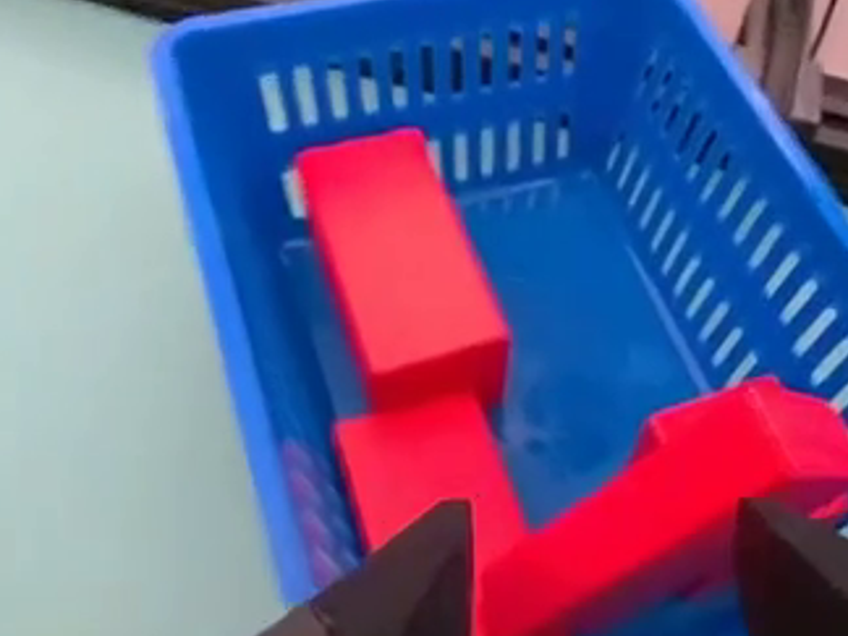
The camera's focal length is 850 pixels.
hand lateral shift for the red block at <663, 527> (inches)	0.4 to the right
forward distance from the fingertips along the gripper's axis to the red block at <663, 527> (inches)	0.3
